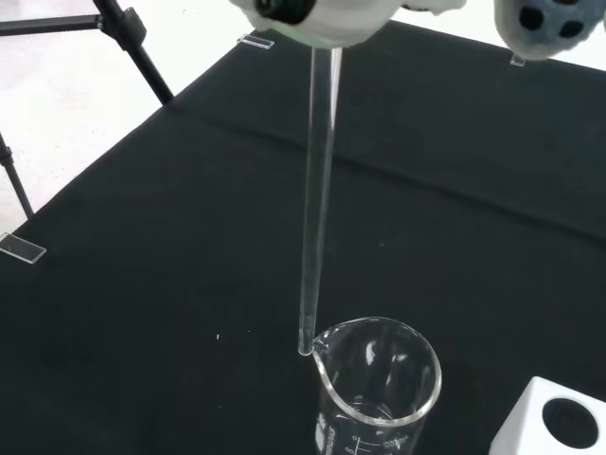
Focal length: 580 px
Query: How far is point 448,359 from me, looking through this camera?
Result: about 43.7 cm
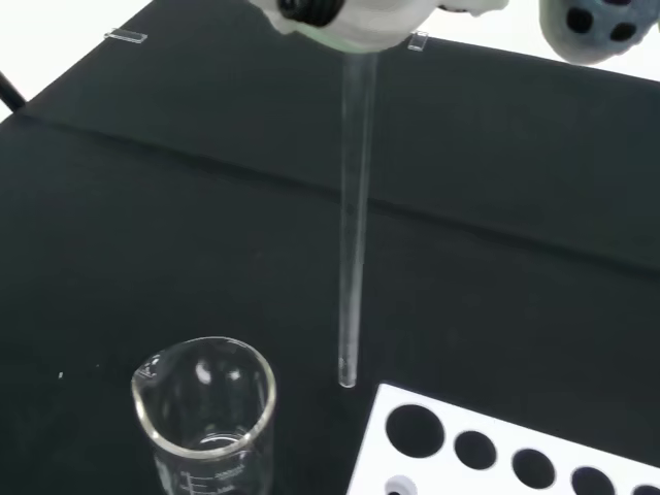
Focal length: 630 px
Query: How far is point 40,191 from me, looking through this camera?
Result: about 55.0 cm
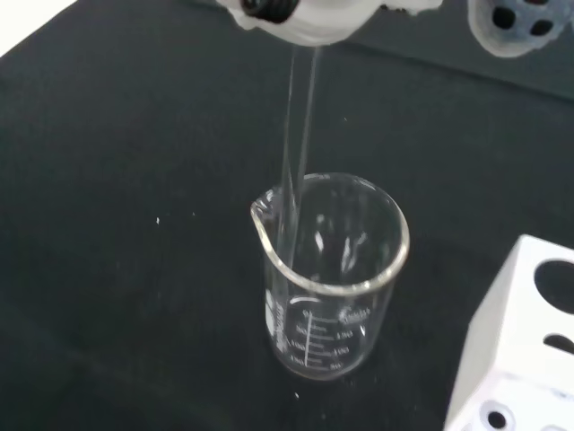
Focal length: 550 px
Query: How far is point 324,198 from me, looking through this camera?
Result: about 27.3 cm
